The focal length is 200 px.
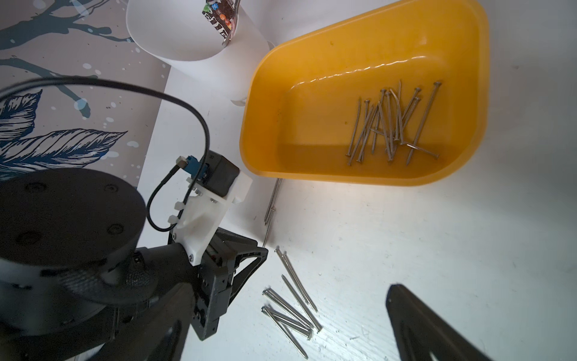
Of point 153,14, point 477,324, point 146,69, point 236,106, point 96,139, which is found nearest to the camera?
point 477,324

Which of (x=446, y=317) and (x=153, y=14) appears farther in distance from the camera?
(x=153, y=14)

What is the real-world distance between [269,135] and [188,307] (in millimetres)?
246

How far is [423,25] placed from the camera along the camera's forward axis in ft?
0.673

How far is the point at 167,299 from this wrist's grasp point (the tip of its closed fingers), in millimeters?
51

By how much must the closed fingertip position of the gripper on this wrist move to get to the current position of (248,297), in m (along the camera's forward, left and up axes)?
(0.199, 0.060, -0.111)

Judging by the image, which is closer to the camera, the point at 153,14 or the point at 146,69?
the point at 153,14

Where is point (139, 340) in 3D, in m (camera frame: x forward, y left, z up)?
(0.063, 0.047, -0.047)

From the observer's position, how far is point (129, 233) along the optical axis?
10.4 centimetres

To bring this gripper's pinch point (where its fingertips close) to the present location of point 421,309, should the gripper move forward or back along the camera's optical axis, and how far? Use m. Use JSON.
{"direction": "back", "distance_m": 0.019}

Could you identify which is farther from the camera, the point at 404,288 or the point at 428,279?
the point at 428,279

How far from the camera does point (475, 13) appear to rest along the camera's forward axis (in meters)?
0.158

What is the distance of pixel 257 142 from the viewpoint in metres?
0.292

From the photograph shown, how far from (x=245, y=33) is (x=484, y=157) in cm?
30.3

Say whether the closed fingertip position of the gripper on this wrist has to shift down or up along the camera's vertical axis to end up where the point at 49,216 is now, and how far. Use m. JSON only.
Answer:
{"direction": "up", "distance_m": 0.034}

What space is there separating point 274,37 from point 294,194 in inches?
10.80

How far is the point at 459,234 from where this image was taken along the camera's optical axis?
18.9cm

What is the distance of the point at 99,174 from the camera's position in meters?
0.111

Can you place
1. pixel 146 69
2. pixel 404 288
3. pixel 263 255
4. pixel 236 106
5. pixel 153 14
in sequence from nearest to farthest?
pixel 404 288 → pixel 263 255 → pixel 153 14 → pixel 236 106 → pixel 146 69

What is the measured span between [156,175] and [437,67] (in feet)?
1.870

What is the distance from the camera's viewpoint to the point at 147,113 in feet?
1.929

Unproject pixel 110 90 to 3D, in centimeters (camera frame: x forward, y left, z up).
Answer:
(51.9, 45.7, 21.1)

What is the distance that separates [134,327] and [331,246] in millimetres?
210

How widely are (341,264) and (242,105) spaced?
0.290 metres

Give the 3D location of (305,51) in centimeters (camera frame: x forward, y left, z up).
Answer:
(26.2, -2.1, 15.3)

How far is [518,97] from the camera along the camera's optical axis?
18.5 centimetres

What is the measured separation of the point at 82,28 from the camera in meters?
0.463
